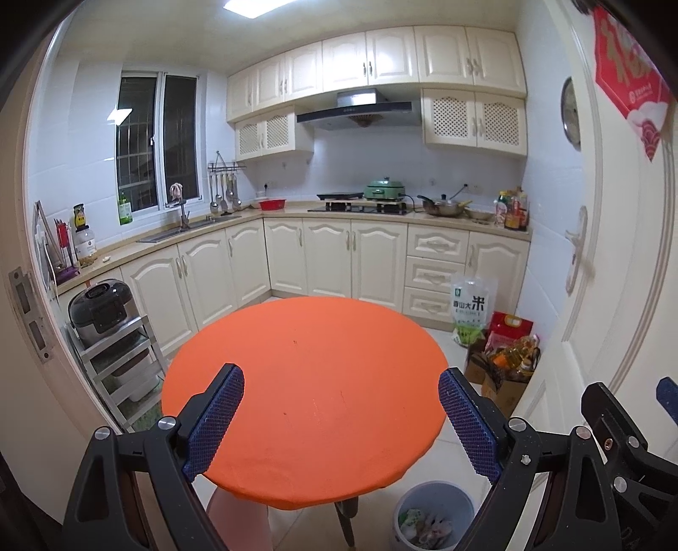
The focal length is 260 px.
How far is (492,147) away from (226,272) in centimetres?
222.7

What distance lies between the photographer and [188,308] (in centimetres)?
171.0

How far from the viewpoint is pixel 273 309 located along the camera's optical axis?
50.9 cm

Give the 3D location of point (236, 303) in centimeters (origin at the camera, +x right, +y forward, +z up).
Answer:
(-87.6, 213.9, -5.3)

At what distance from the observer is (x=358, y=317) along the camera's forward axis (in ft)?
1.560

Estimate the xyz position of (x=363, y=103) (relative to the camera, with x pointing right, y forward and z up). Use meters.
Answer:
(0.179, 1.667, 1.508)

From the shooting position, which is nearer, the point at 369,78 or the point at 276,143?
the point at 369,78

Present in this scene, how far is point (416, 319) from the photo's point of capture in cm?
193.4

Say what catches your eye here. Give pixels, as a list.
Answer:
- orange tabletop [305, 381]

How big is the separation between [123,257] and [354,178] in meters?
1.991

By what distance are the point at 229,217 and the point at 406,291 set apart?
1.574m

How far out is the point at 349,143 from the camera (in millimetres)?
2179

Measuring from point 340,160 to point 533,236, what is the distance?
1814 mm

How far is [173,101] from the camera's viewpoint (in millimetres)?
1614

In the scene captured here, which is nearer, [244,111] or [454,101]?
[454,101]

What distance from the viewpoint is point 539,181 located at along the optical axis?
103.9cm

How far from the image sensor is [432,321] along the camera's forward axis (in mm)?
1883
